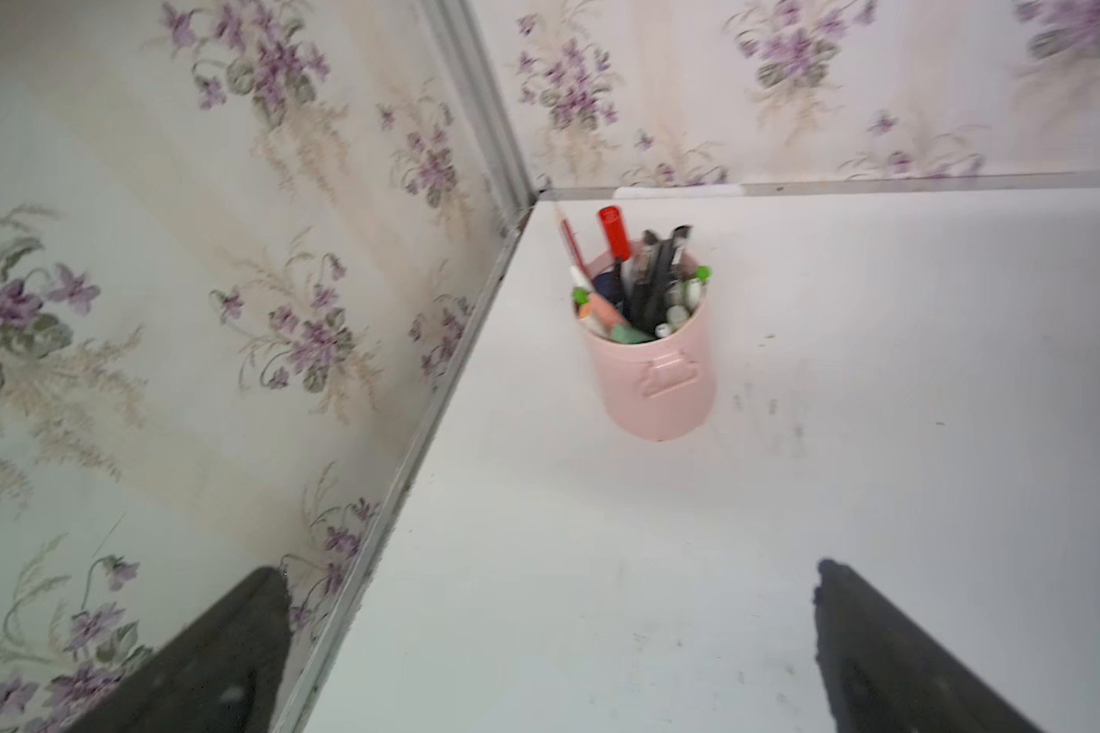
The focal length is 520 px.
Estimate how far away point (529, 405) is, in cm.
46.9
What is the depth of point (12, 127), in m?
0.25
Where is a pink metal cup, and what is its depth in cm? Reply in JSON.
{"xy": [655, 378], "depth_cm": 35.4}
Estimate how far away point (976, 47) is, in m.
0.45
